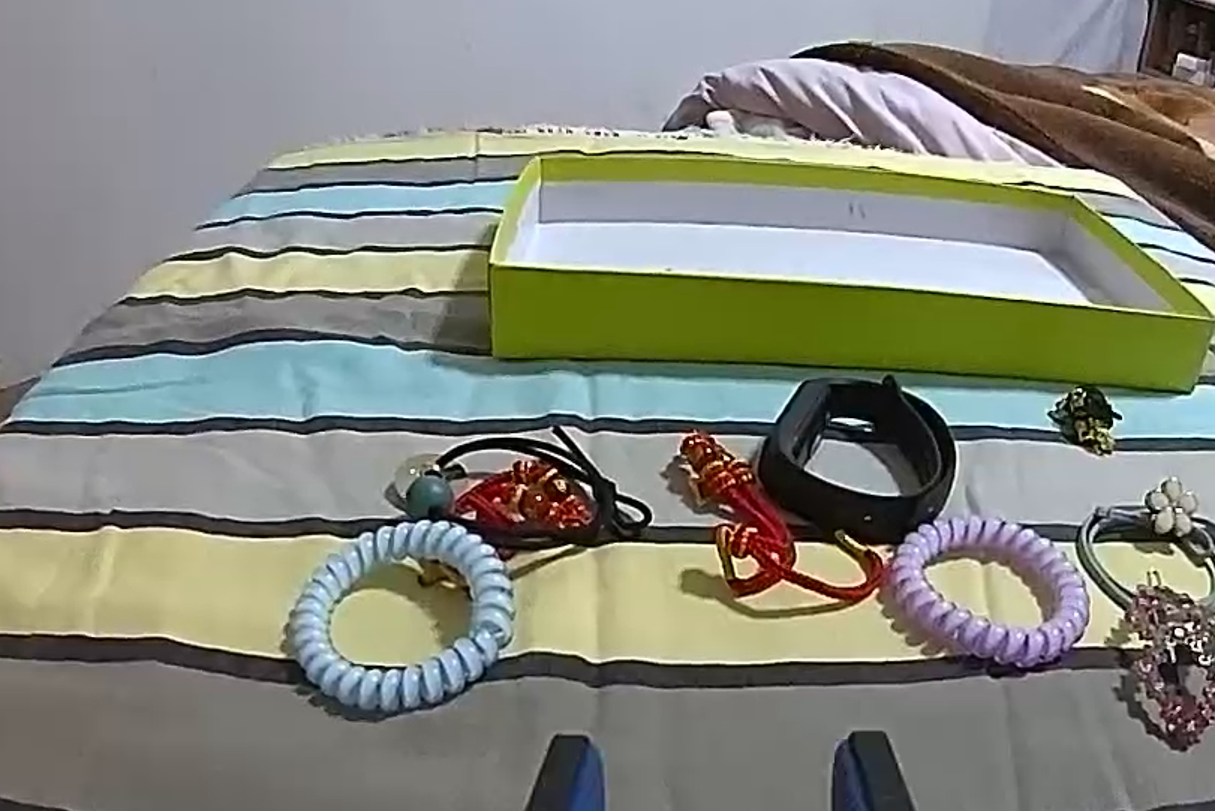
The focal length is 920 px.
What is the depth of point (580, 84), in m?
1.398
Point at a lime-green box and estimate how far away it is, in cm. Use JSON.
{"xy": [580, 273], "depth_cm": 29.5}
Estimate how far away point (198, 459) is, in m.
0.254
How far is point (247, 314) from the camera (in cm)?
32.8
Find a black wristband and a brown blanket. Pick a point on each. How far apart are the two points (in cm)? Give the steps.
Black wristband: at (863, 408), depth ≈ 29.2 cm
Brown blanket: at (1214, 171), depth ≈ 72.7 cm
Gap in the image plane ≈ 51.4 cm
Depth gap = 72.7 - 29.2 = 43.5 cm
Total distance = √(gap in the image plane² + depth gap²) = √(51.4² + 43.5²) = 67.3 cm
